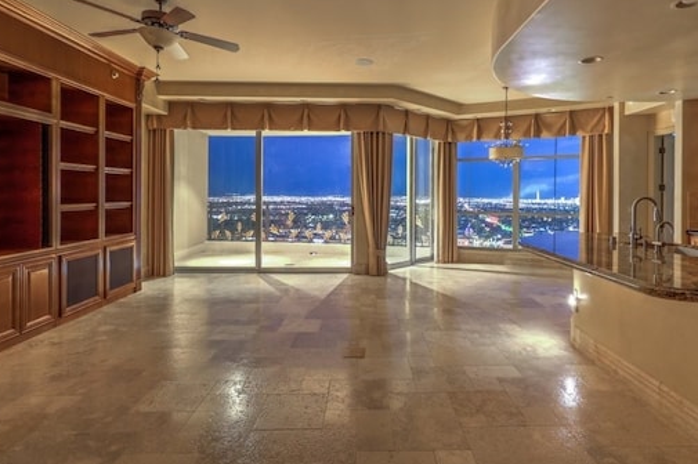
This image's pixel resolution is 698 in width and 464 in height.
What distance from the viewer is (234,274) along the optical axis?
23.5 feet

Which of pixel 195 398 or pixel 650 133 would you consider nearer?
pixel 195 398

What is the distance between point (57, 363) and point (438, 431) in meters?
2.79

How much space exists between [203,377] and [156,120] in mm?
4777

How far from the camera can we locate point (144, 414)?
2.64 meters

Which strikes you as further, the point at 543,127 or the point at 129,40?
the point at 543,127

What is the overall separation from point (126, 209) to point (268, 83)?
7.87 feet

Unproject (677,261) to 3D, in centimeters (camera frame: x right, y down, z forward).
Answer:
(185, 17, 248)

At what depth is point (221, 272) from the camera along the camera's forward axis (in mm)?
7260

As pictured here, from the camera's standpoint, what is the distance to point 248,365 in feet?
11.0

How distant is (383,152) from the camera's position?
6835 millimetres

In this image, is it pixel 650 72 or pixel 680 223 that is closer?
pixel 650 72

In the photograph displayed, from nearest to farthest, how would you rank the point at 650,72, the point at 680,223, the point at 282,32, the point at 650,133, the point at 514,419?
the point at 514,419 → the point at 650,72 → the point at 282,32 → the point at 680,223 → the point at 650,133

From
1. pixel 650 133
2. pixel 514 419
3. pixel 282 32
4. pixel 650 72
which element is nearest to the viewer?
pixel 514 419

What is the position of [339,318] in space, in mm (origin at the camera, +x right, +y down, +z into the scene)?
(-87, 850, 4592)

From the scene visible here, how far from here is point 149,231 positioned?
692 cm

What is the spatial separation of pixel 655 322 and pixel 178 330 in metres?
3.72

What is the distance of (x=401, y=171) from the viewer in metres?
7.85

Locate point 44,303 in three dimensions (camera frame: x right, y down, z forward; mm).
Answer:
(-2677, 622, 4263)

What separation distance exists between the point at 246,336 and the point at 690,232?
484 centimetres

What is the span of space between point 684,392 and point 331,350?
2.31m

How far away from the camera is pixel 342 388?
292 centimetres

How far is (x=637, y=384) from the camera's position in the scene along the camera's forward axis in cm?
273
